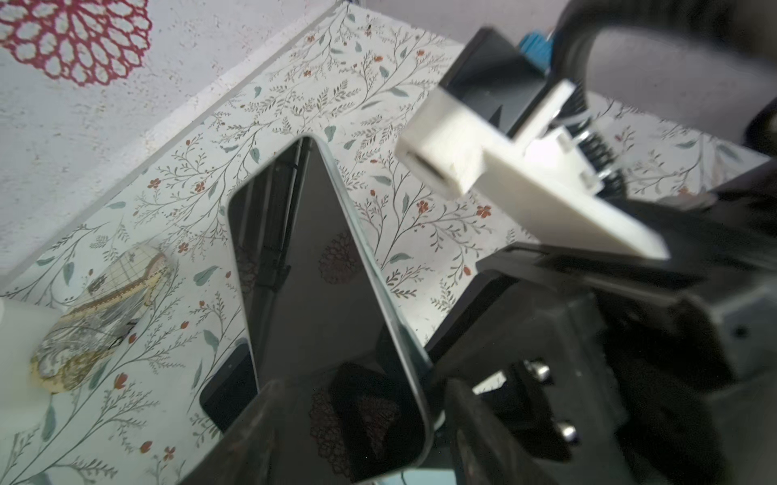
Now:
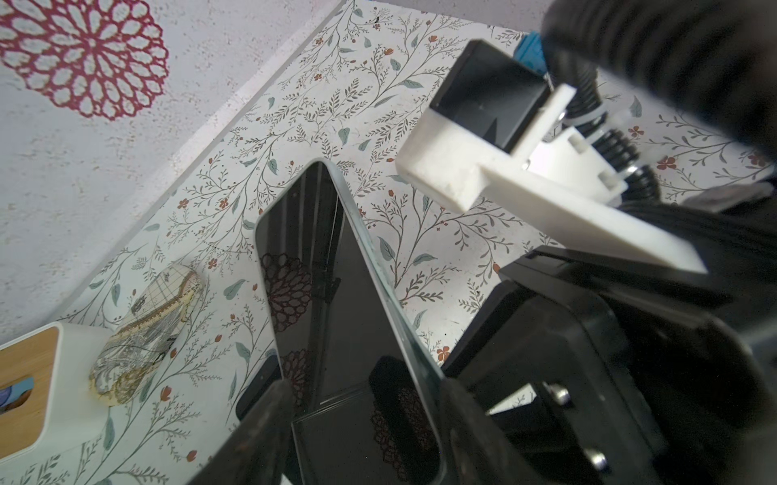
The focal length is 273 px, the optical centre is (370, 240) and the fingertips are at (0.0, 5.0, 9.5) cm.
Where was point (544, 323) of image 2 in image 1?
[531, 303]
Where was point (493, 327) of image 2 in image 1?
[477, 311]
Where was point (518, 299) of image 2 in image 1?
[500, 286]
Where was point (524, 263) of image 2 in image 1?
[502, 256]
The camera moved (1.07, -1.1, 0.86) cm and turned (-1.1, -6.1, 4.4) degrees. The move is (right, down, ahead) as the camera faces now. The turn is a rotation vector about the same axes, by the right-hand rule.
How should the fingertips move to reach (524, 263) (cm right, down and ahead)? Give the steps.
Same point in image 1: (502, 256)
Lens distortion: small
Corrected for the turn = (502, 256) rotated by (1.1, 6.1, -4.4) degrees = (541, 240)
Shift in y = 240 - 263 = -23 px
Pixels from centre = 240 - 240 = 0 px
Depth = (focal length · move down - pixels from centre · move ahead) / shift = (273 · (-1.1) - 0 · 0.86) / (-23) = (-300.3 - 0) / (-23) = -300.3 / (-23) = 13.1 cm
Right of the camera = (x - centre x) · depth / focal length = (524 - 370) · 13.1 / 273 = 7.4 cm
Down from the camera = (y - centre y) · depth / focal length = (263 - 240) · 13.1 / 273 = 1.1 cm
From the fingertips = (right, down, depth) - fingertips = (7.4, 1.1, 13.1) - (0.0, 5.0, 9.5) = (7.4, -3.9, 3.6) cm
If I closed now, would that point be between the fingertips? no
